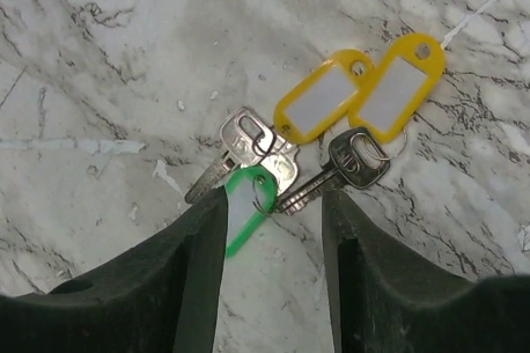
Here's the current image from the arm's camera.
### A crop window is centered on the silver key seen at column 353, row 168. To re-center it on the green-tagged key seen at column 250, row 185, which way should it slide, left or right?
left

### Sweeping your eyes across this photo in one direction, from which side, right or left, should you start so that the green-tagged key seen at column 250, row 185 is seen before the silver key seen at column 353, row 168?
left

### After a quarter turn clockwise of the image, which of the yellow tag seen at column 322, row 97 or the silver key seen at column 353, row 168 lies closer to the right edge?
the yellow tag

